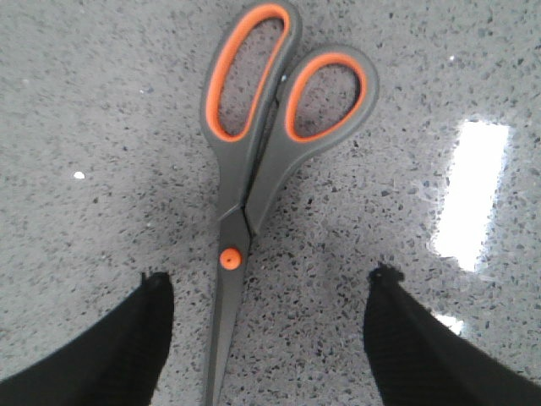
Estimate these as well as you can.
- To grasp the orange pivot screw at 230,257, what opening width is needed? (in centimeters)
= 1.0
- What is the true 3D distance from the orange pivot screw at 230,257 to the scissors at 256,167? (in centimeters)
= 4.4
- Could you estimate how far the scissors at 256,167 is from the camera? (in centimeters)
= 19.7
